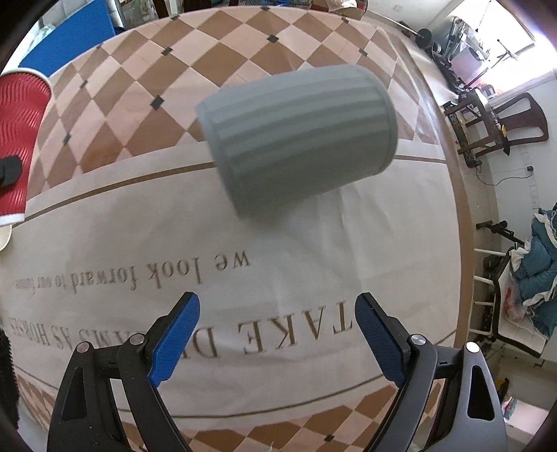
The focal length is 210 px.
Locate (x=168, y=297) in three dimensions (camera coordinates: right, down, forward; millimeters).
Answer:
(-84, 47, 147)

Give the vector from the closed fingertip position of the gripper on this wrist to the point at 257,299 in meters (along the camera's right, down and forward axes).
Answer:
(-0.016, 0.011, 0.029)

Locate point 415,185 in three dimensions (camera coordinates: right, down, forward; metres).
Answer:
(0.146, -0.053, 0.186)

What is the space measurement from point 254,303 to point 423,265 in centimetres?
17.5

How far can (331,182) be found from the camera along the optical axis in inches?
4.46

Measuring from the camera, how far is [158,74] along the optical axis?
0.478 ft

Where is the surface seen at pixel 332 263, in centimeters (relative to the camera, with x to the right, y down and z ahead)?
(4.5, 2.2, 16.8)

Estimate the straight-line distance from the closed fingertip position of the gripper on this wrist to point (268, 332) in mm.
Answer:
50

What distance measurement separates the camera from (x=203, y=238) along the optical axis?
15.3 cm

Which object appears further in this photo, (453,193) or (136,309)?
(453,193)

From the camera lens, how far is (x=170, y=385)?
142mm

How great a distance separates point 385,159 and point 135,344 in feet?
0.512

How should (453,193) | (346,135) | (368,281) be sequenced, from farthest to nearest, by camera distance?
(453,193) > (368,281) > (346,135)

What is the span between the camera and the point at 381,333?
7.9 centimetres

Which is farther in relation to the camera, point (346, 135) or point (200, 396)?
point (200, 396)

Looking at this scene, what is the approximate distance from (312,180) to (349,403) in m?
0.226

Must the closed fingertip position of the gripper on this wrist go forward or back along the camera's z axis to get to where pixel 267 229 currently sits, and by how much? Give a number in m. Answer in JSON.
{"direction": "forward", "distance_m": 0.031}

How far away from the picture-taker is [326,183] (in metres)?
0.113

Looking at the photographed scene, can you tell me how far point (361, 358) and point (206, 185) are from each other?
0.207 meters

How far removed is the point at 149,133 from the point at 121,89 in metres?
0.084

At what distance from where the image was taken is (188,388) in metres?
0.145

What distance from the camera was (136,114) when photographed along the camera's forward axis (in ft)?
0.469

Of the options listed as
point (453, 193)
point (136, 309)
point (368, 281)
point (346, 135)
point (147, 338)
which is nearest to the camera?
point (147, 338)

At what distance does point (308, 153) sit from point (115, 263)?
16.6 centimetres

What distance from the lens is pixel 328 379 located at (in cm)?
16.6

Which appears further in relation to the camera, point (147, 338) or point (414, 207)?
point (414, 207)

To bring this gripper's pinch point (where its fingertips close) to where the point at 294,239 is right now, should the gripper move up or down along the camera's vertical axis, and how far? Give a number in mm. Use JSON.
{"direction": "up", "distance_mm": 34}
